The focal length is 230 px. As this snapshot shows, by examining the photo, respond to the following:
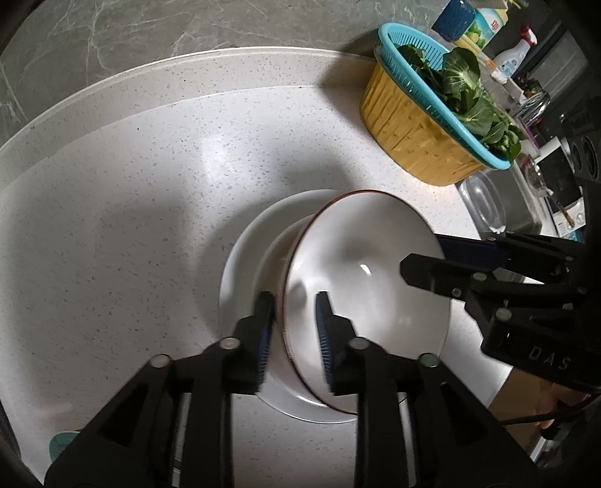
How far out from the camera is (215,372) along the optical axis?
60 mm

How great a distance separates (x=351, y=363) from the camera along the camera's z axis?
0.071m

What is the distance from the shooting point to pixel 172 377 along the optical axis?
0.192 feet

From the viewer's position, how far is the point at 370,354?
0.223 ft

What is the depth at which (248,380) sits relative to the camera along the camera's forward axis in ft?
0.207

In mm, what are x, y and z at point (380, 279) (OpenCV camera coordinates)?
(69, 30, 179)

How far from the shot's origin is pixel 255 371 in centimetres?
6.7

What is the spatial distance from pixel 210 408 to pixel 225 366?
19 millimetres

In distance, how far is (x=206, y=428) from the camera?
4.1 centimetres

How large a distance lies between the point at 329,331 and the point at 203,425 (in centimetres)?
5.9

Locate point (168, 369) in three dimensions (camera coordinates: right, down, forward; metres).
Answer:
(-0.041, 0.041, 0.059)

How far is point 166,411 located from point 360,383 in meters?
0.060

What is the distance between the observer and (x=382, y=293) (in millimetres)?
178

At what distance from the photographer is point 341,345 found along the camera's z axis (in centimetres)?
7.8

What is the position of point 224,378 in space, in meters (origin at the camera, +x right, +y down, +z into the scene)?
(-0.022, 0.042, 0.061)
